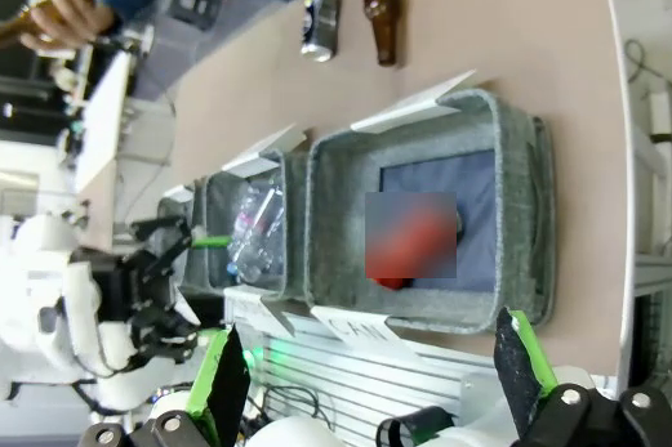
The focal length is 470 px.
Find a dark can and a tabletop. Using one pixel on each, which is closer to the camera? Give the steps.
Dark can: at (317, 23), depth ≈ 72.1 cm
Tabletop: at (493, 16), depth ≈ 51.4 cm
Depths: 51.4 < 72.1
Answer: tabletop
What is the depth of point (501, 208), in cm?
38.3
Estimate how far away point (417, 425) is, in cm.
65.9
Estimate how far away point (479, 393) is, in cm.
64.8
